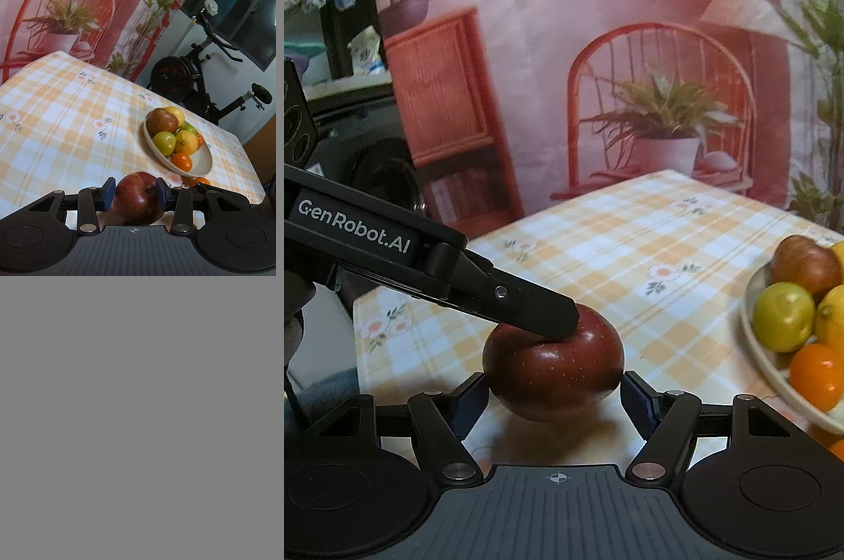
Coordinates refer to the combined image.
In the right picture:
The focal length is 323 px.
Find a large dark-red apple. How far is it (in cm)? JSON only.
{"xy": [556, 370], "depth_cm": 11.9}
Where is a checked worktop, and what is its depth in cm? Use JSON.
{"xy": [655, 240], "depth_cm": 34.3}
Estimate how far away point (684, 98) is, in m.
0.510
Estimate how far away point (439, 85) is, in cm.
49.7
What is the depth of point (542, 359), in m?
0.120
